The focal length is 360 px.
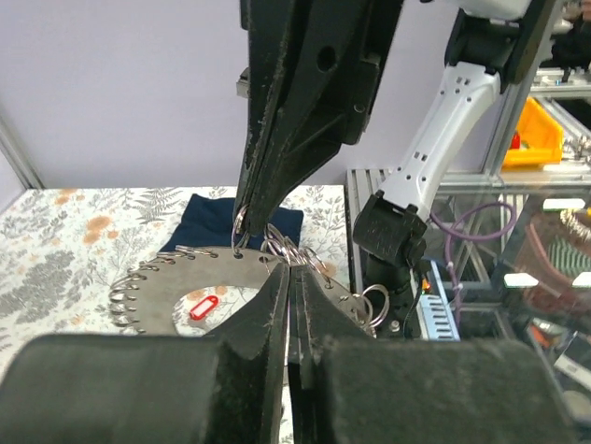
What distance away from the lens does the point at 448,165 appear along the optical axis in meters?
0.445

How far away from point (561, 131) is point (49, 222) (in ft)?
3.402

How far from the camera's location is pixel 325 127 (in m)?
0.179

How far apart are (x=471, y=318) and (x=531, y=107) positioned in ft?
1.894

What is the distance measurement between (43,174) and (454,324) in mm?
908

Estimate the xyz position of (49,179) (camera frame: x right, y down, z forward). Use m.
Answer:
(-0.576, -0.099, 0.847)

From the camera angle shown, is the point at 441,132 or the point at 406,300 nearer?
the point at 441,132

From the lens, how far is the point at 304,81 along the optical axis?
149 millimetres

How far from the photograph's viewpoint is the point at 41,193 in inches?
31.35

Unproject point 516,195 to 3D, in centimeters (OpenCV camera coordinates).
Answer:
(43.2, -5.1, 70.1)

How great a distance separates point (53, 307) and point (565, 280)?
77.2cm

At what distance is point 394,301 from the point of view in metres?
0.505

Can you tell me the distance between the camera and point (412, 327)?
0.480m

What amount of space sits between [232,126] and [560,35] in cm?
114.5

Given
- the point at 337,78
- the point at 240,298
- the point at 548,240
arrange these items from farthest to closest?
the point at 548,240 > the point at 240,298 > the point at 337,78

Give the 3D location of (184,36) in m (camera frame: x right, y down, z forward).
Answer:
(-0.195, -0.325, 0.639)

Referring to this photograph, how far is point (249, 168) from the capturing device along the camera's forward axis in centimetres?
15.8

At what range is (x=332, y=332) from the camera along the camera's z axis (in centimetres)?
8.0

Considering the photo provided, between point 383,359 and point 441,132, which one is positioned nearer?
point 383,359

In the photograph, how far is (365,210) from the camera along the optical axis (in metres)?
0.463

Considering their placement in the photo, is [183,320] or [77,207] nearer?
[183,320]

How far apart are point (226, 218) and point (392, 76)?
1.302ft

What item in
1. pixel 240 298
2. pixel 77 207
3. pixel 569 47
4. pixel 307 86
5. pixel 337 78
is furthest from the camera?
pixel 569 47
